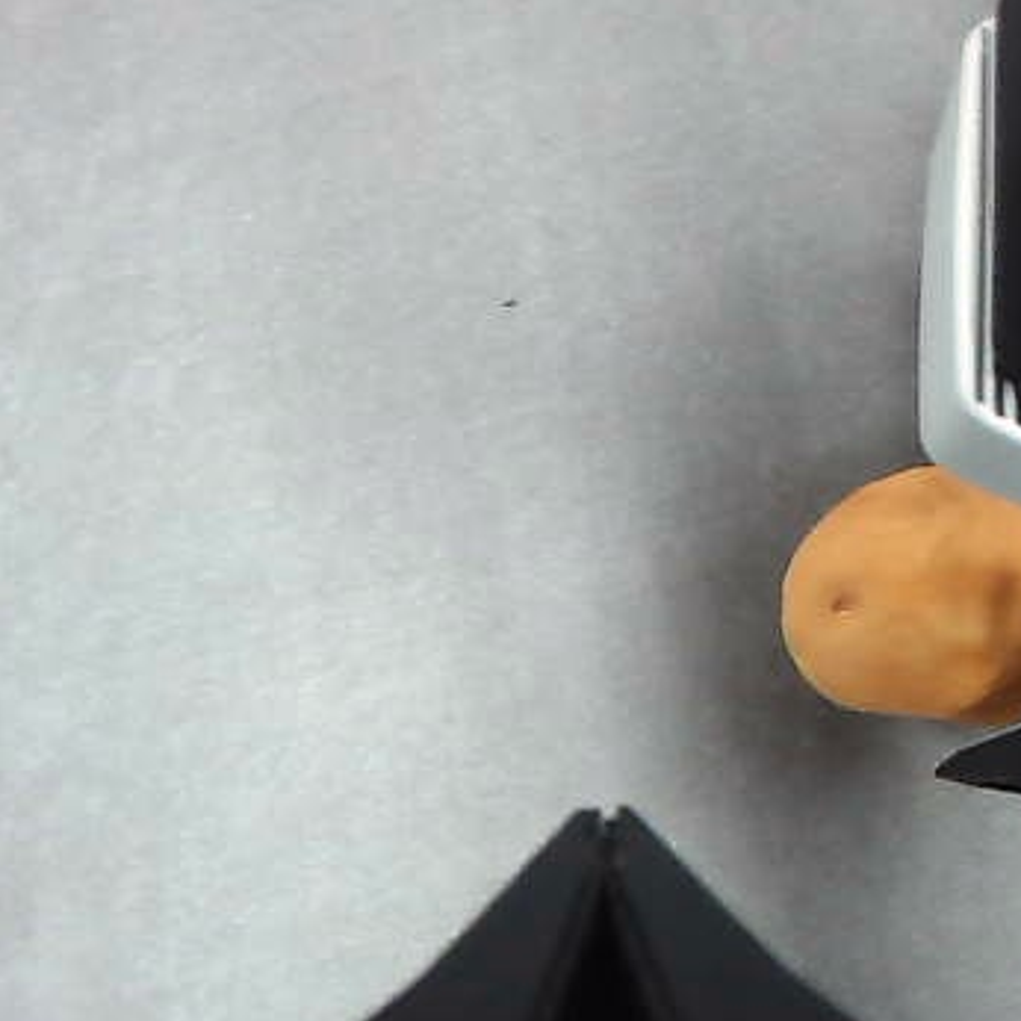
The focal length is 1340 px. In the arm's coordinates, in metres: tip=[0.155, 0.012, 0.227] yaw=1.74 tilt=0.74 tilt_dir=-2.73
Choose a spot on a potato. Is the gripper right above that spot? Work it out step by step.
Potato: pixel (933, 597)
Spot straight below the gripper: (815, 1016)
Error right in the picture ≈ 0.036 m
Error up in the picture ≈ 0.082 m
Picture right, in the arm's axes = (cos(yaw), sin(yaw)) = (cos(1.74), sin(1.74)) = (-0.168, 0.986)
Picture up, in the arm's axes = (-sin(yaw), cos(yaw)) = (-0.986, -0.168)
Move = error right × picture right + error up × picture up = 0.036 × (-0.168, 0.986) + 0.082 × (-0.986, -0.168) = (-0.087, 0.022) m
New position = tip + move = (0.155, 0.012) + (-0.087, 0.022) = (0.068, 0.034) m
Length of the move = √((-0.087)² + 0.022²) = 0.090 m
Lined up (within 0.02 m)? 0.090 ≥ 0.02, so no
